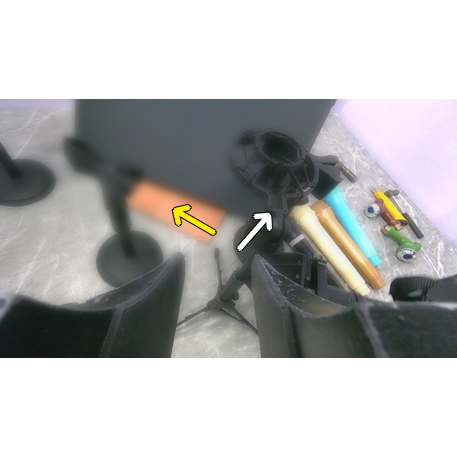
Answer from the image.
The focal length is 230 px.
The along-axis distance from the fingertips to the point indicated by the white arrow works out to 50 millimeters.
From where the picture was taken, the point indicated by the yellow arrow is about 482 millimeters away.
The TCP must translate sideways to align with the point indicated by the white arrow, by 39 millimeters to the right.
